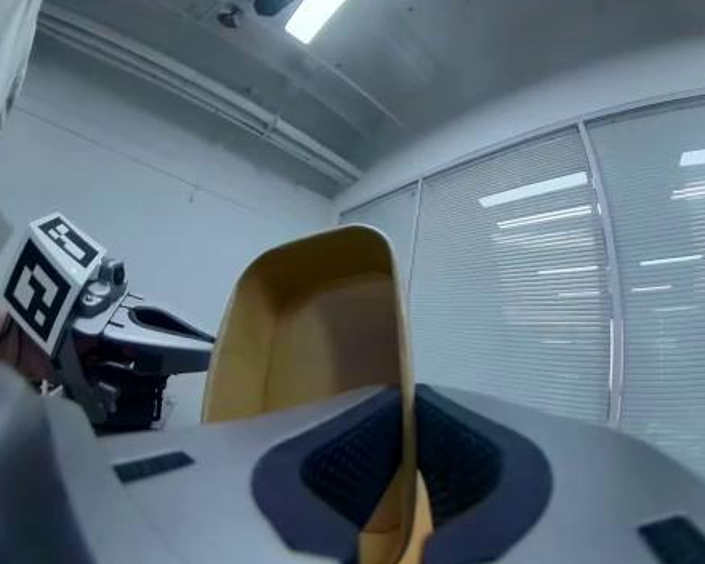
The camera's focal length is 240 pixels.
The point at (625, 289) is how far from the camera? 53.4 centimetres
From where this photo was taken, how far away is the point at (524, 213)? 93.9 centimetres
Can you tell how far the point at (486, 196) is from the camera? 114.1 centimetres
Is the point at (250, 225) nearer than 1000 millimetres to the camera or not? no
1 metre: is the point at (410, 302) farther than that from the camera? yes
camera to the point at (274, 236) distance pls 227.7 centimetres
